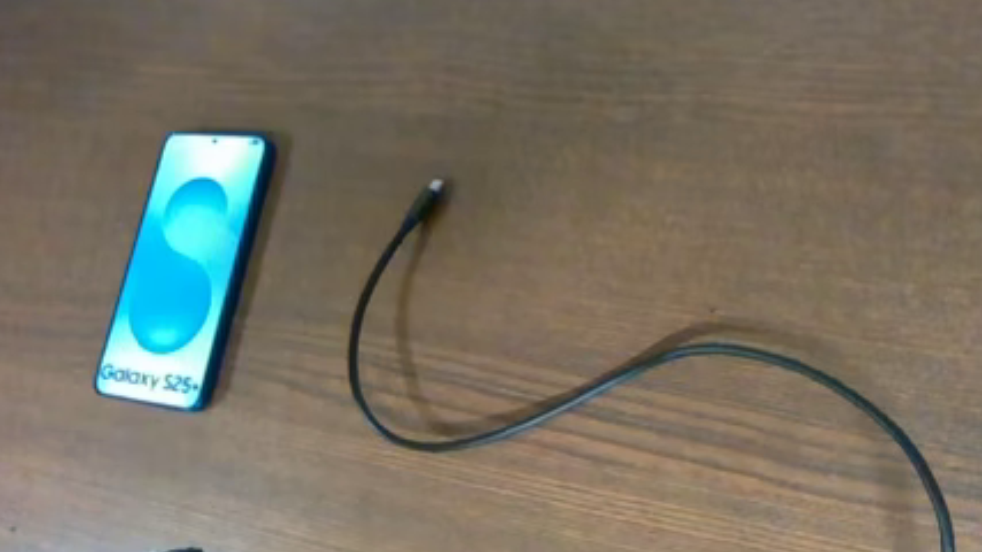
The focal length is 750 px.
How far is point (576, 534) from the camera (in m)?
0.337
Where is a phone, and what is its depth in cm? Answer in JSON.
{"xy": [215, 171], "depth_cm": 42.7}
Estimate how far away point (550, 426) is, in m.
0.351
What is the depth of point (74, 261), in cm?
44.8
